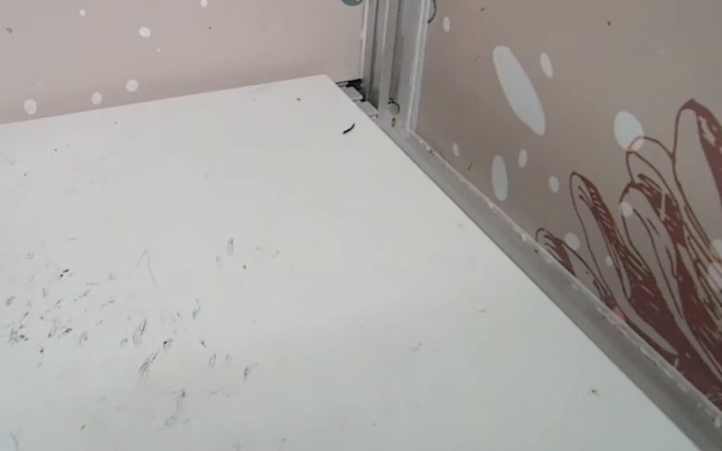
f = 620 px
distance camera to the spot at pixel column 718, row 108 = 11.9 in.
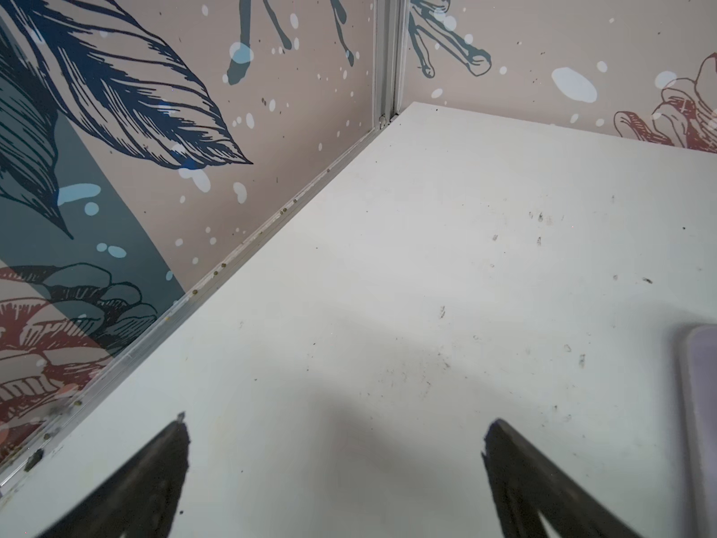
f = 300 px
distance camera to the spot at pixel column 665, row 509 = 7.0 in.
